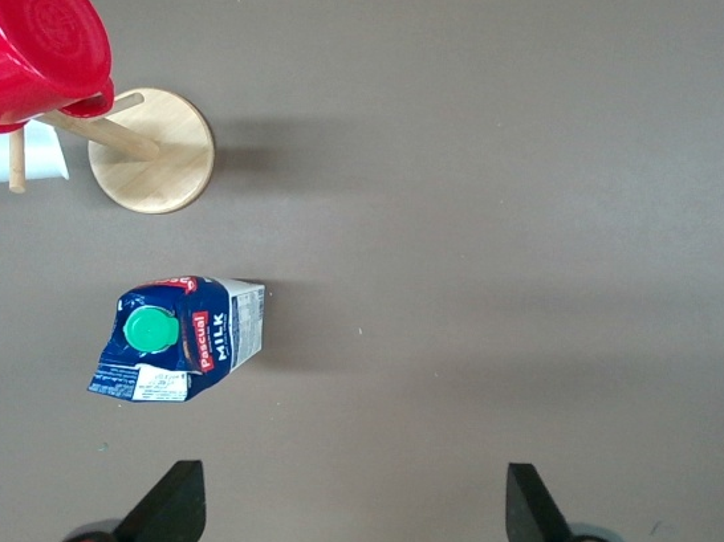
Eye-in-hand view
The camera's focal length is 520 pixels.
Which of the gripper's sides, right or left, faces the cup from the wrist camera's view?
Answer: left
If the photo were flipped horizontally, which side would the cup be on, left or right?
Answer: right
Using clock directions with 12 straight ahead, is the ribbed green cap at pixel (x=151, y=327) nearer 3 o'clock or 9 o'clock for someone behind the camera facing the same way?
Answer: 9 o'clock
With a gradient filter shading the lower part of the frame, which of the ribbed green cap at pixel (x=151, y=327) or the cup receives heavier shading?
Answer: the ribbed green cap
